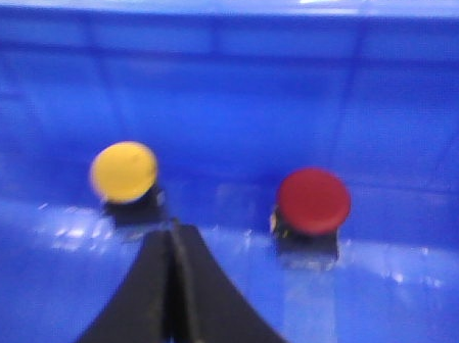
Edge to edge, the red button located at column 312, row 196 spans 1.4 inches.
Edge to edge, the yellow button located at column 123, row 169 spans 1.5 inches.
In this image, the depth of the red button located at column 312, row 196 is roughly 10.3 inches.
